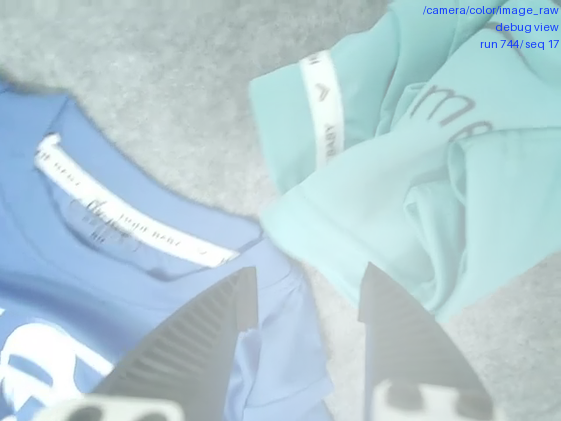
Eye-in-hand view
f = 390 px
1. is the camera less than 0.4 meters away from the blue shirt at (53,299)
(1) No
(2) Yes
(2) Yes
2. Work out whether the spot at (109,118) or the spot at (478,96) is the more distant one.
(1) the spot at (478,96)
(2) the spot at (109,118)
(2) the spot at (109,118)
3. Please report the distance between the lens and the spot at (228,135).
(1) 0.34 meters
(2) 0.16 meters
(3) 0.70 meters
(2) 0.16 meters
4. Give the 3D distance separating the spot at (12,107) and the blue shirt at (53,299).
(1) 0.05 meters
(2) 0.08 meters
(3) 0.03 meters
(2) 0.08 meters
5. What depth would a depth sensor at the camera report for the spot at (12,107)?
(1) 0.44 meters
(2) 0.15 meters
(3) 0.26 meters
(2) 0.15 meters
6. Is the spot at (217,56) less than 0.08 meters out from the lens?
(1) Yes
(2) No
(2) No
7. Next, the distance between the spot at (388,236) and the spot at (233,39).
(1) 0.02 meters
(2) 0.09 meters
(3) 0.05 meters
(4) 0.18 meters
(2) 0.09 meters
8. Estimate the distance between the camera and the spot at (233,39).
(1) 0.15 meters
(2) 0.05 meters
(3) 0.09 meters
(1) 0.15 meters
